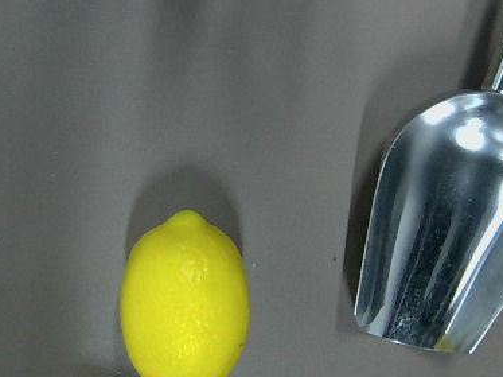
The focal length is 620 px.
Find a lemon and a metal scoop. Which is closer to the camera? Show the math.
Lemon: pixel (184, 290), depth ≈ 28.3 cm
Metal scoop: pixel (472, 191), depth ≈ 32.6 cm
Depths: 28.3 < 32.6
Answer: lemon
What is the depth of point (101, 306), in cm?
34.1
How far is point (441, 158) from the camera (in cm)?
32.5
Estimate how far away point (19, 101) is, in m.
0.340
